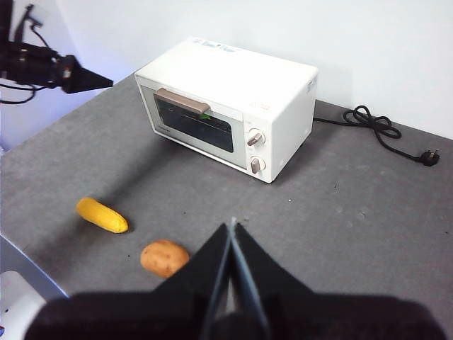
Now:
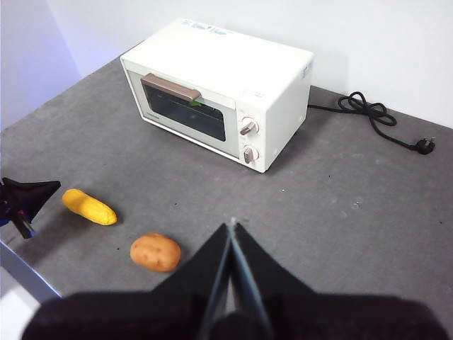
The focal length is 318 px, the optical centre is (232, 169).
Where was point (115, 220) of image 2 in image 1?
[126, 228]
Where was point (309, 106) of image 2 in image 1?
[315, 119]
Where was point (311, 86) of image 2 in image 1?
[316, 100]
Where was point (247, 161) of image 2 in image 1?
[254, 172]
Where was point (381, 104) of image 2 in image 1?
[385, 117]
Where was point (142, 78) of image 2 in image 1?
[155, 93]
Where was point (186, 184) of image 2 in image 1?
[195, 194]
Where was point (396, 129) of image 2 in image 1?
[400, 142]
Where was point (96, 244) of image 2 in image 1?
[108, 250]
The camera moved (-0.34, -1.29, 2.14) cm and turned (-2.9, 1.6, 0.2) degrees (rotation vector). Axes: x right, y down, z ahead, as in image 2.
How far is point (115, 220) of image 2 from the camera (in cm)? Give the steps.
Match in image 1: (126, 228)
Lens distortion: small
With the camera's turn undone = (126, 228) rotated by (2.9, -1.6, -0.2) degrees = (117, 212)
Shift in y = 212 - 220 = -8 px, too small to triangulate
Depth by eye ≈ 63.4 cm
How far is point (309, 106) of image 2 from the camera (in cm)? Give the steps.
Match in image 1: (315, 119)
Lens distortion: small
With the camera's turn undone = (315, 119) rotated by (2.9, -1.6, -0.2) degrees = (306, 102)
Shift in y = 102 - 106 = -4 px, too small to triangulate
Depth by eye ≈ 85.5 cm
